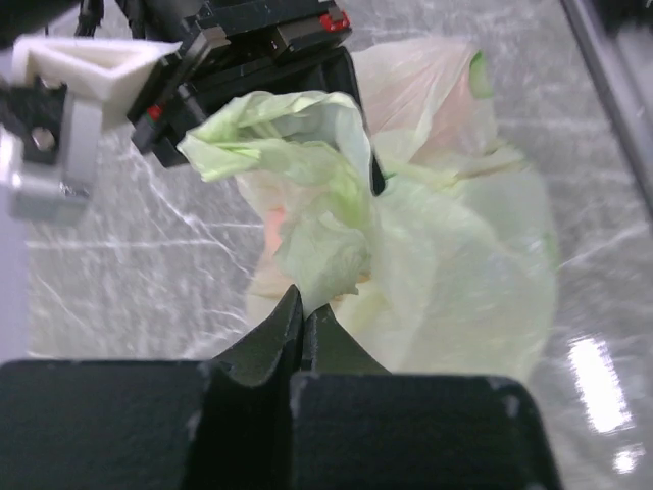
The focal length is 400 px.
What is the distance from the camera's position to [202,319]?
1.448 ft

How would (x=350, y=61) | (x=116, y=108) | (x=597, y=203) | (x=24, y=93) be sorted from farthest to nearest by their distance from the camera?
(x=597, y=203)
(x=350, y=61)
(x=116, y=108)
(x=24, y=93)

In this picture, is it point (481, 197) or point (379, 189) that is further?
point (481, 197)

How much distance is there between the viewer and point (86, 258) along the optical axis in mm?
512

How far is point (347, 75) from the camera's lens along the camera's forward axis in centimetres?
20.7

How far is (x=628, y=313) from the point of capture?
1.042 ft

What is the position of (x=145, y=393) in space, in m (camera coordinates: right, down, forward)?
(-0.015, 0.012, 0.032)

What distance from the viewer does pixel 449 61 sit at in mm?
281

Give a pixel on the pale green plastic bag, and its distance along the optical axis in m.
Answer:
[459, 265], 0.237 m

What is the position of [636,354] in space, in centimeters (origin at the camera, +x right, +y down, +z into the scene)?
(24.5, 8.5, 31.1)

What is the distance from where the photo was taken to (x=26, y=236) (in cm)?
55.4

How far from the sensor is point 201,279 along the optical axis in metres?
0.451

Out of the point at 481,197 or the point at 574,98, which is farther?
the point at 574,98

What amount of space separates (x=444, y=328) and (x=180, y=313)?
1.033 ft

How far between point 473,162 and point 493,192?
32 mm

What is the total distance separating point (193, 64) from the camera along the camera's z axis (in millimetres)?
143

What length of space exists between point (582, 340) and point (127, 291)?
0.479m

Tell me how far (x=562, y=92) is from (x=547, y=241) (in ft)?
0.617
